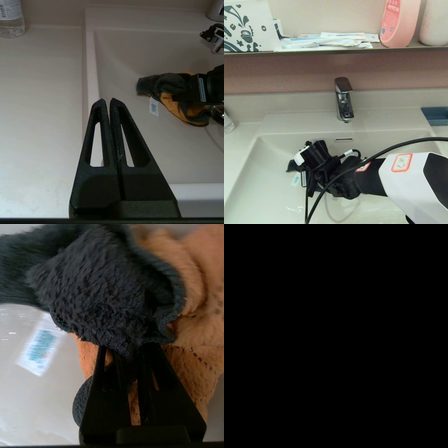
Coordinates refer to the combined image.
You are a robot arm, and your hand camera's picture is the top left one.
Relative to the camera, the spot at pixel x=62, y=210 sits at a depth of 23 centimetres.
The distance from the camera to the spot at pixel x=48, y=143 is 28 centimetres.
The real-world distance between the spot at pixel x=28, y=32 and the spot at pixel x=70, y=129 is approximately 34 centimetres.
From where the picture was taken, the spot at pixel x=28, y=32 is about 50 centimetres away.
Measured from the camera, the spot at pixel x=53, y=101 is 34 centimetres away.
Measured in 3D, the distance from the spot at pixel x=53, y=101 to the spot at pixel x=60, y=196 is 16 centimetres.
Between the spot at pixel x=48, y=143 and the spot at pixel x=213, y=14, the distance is 47 centimetres.
